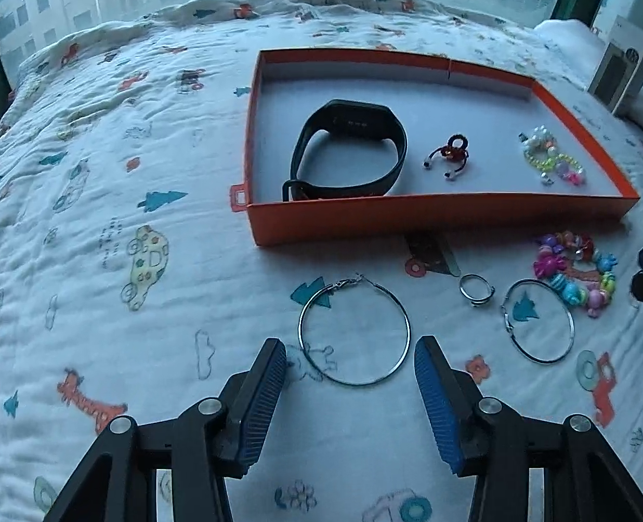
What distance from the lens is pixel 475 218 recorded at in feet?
0.53

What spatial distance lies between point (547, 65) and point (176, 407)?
0.67 meters

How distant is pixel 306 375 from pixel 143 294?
9.0 cm

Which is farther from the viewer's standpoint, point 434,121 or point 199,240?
point 434,121

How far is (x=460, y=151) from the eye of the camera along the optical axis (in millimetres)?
194

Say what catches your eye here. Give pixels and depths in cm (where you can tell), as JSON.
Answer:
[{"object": "black band", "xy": [350, 149]}, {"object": "orange tray", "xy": [443, 211], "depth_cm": 15.2}, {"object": "large silver hoop", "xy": [356, 384]}, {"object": "green bead bracelet", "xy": [555, 159]}, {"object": "small ring", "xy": [461, 286]}, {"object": "colourful bead bracelet", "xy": [571, 292]}]

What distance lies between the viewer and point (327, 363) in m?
0.13

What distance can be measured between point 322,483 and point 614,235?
26.9 cm

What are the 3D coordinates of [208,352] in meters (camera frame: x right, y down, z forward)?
(-0.049, 0.040, 0.129)

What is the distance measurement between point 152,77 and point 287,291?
0.945 ft

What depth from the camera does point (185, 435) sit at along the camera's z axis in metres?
0.07

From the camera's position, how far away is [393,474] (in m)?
0.10

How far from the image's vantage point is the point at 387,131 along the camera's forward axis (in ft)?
0.64

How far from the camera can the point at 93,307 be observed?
0.14 m

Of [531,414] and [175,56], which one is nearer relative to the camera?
[531,414]

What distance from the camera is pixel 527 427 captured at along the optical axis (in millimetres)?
65

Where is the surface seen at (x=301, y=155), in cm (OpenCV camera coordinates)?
(-1.2, -6.3, 18.2)
